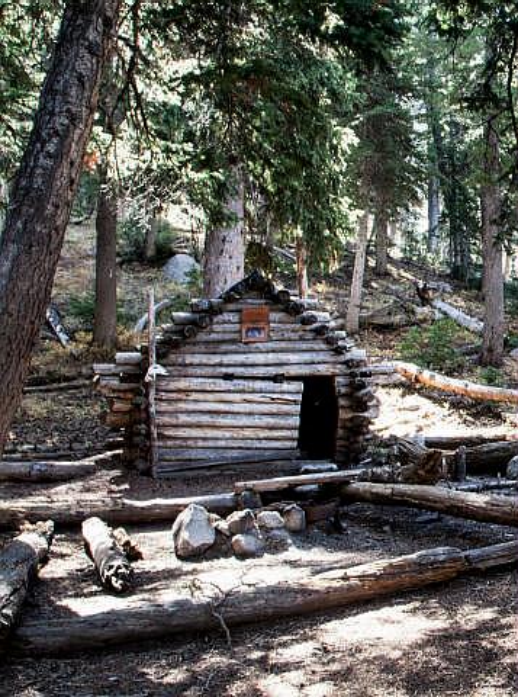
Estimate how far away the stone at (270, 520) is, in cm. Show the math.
Endpoints: (256, 520), (284, 520)
Real size ≈ 34.9 cm
Apparent size = 284 − 256 = 28 px
Focal length ≈ 710 px
Distance from the camera = focal length × real size ÷ apparent size = 710 × 34.9 ÷ 28 = 885.0 cm
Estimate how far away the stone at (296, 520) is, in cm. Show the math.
Endpoints: (294, 504), (294, 532)
Real size ≈ 36.5 cm
Apparent size = 532 − 504 = 28 px
Distance from the camera = focal length × real size ÷ apparent size = 710 × 36.5 ÷ 28 = 925.5 cm
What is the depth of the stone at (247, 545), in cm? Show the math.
Endpoints: (231, 545), (263, 545)
Real size ≈ 37.0 cm
Apparent size = 263 − 231 = 32 px
Distance from the camera = focal length × real size ÷ apparent size = 710 × 37.0 ÷ 32 = 820.9 cm
